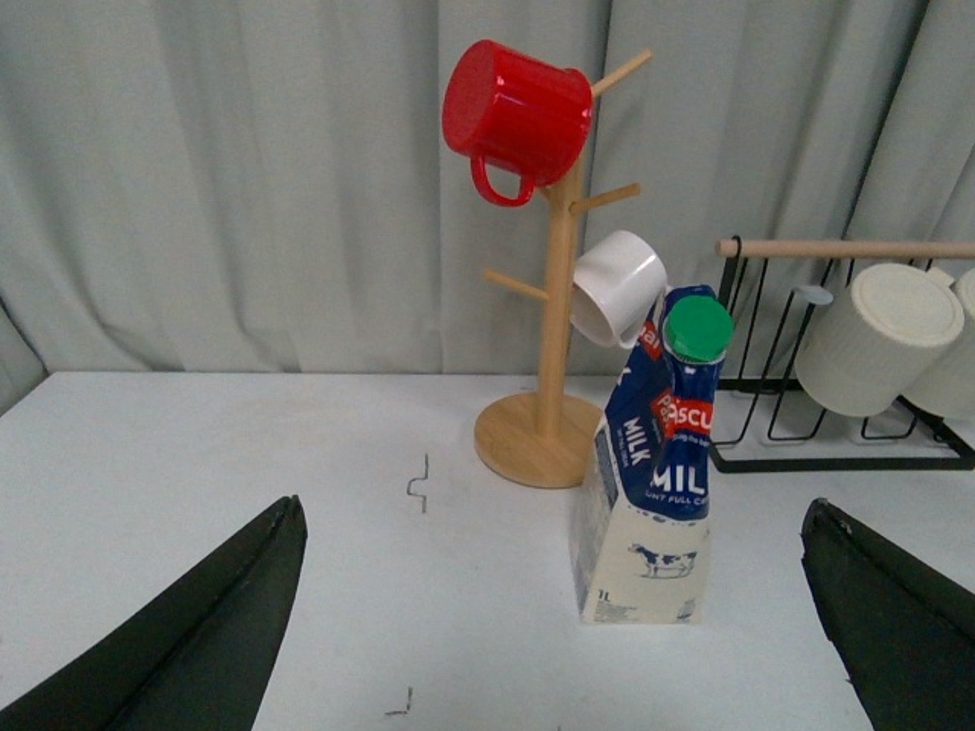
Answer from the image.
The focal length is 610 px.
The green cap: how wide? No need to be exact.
30 mm.
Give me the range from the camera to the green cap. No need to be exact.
282 mm.
